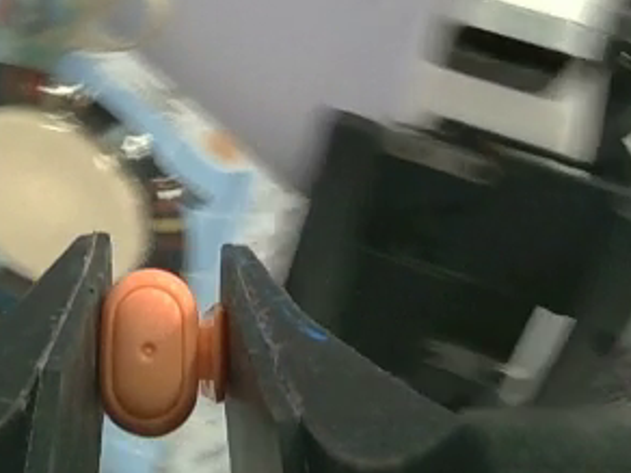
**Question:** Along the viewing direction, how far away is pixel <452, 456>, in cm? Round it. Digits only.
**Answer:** 4

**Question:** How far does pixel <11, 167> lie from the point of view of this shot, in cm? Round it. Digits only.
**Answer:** 55

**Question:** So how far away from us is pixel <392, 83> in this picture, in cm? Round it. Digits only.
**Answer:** 81

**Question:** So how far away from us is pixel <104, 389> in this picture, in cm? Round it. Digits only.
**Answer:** 13

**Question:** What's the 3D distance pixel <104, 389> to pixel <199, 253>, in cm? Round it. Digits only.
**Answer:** 52

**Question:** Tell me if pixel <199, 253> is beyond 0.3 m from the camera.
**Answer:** yes

